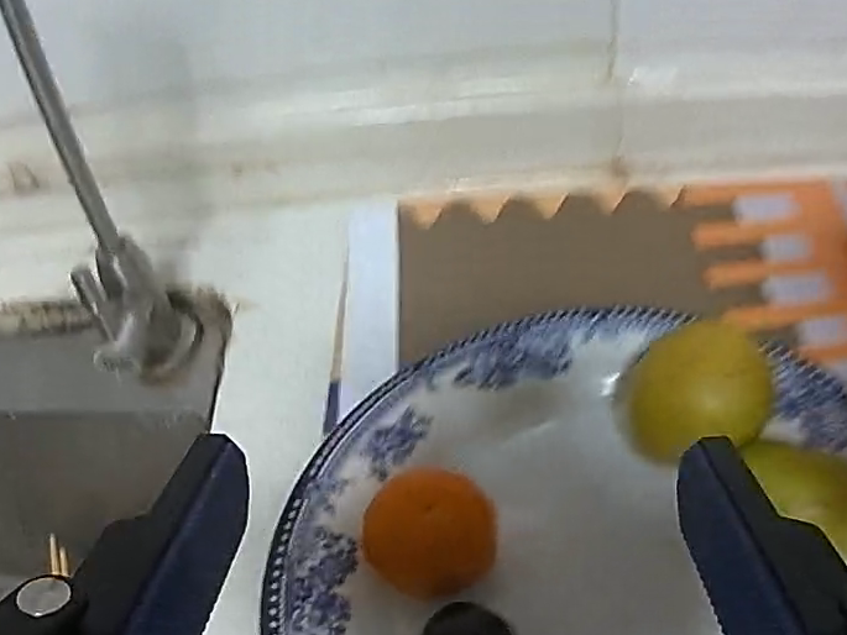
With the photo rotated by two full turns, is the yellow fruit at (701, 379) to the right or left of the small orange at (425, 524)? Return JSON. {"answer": "right"}
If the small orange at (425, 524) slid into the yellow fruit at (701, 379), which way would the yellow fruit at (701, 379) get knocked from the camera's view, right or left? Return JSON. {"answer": "right"}
